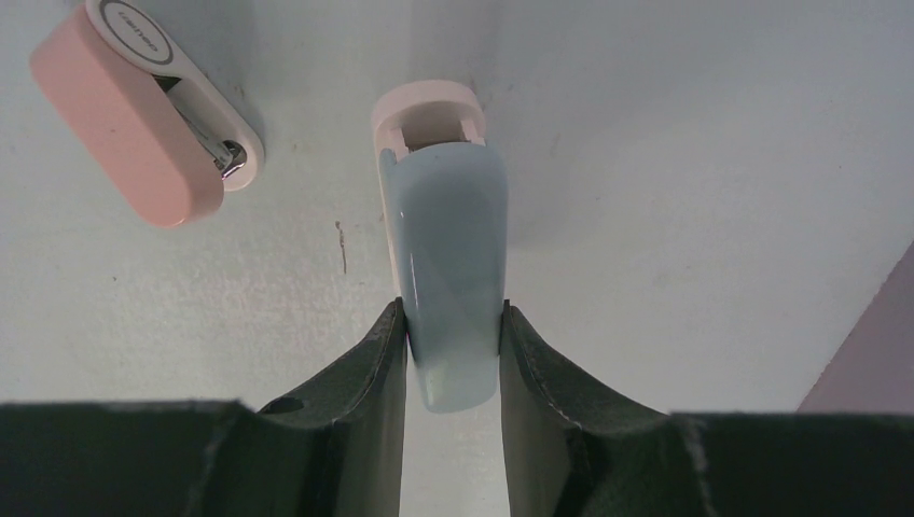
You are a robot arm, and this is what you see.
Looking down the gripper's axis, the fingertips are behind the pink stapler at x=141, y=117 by 3.0 centimeters.
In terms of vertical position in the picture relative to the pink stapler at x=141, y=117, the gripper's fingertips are further down.
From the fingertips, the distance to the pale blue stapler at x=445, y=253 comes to 4.3 centimeters.
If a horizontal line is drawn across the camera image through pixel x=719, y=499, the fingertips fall above it.
